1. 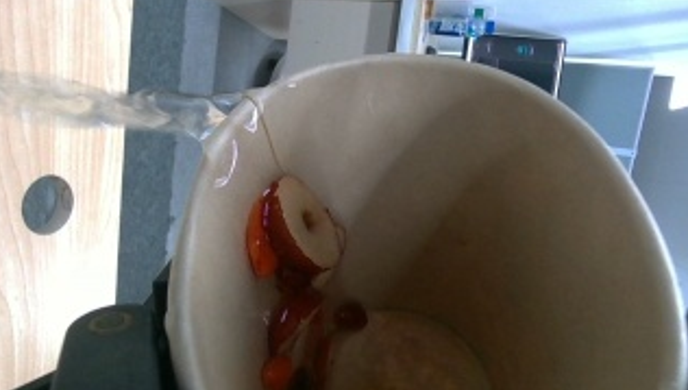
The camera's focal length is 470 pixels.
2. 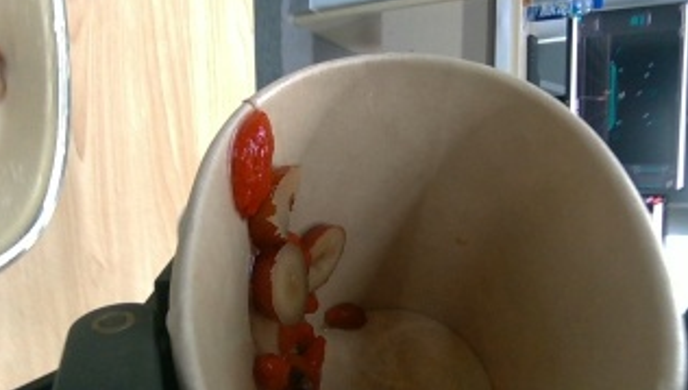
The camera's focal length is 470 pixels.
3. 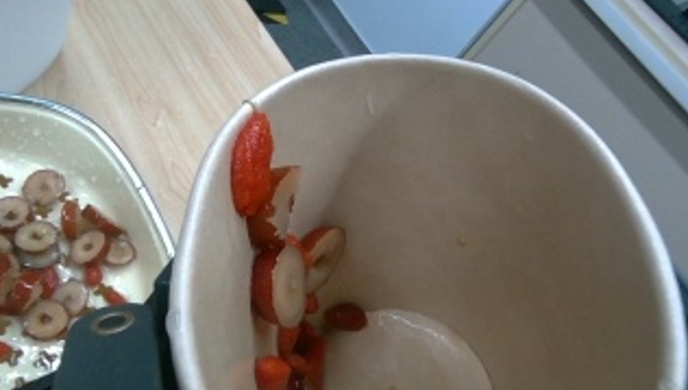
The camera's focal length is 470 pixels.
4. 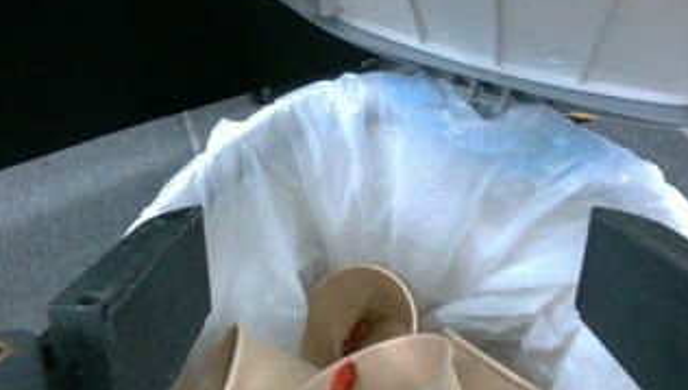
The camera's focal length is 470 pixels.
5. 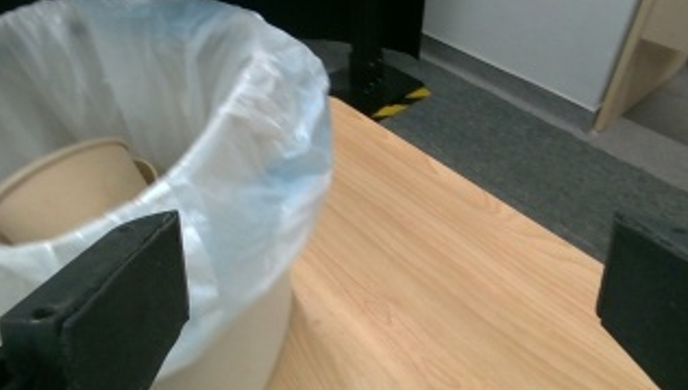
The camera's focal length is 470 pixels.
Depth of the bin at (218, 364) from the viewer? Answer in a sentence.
The picture puts the bin at (218, 364) at a depth of 28.6 cm.

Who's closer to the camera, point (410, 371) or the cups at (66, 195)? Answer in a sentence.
Of point (410, 371) and the cups at (66, 195), the one in front from the camera's view is the cups at (66, 195).

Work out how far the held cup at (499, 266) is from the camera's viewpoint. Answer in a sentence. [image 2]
The distance from the camera to the held cup at (499, 266) is 11.8 cm.

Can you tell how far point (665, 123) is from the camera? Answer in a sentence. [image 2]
The z-distance from the camera to point (665, 123) is 150.8 cm.

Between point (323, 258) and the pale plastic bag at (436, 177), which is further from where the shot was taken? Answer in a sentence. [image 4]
Of the pair the pale plastic bag at (436, 177) and point (323, 258), the one farther out is point (323, 258).

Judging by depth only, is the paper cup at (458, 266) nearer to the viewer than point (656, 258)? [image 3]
no

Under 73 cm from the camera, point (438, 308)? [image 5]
yes

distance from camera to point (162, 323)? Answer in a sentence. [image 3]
The z-distance from the camera to point (162, 323) is 7.4 cm.

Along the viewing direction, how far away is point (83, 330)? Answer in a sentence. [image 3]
Point (83, 330) sits 6.8 cm from the camera.

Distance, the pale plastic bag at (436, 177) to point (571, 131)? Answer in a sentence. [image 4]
The distance from the pale plastic bag at (436, 177) to point (571, 131) is 5.9 cm.

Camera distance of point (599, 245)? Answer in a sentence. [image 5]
As far as I can tell, point (599, 245) is 118.8 cm from the camera.

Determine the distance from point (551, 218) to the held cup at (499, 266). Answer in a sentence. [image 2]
Taking depth into account, point (551, 218) and the held cup at (499, 266) are 2.9 cm apart.

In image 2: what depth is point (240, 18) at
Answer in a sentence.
Seen from the camera, point (240, 18) lies at a depth of 43.9 cm.

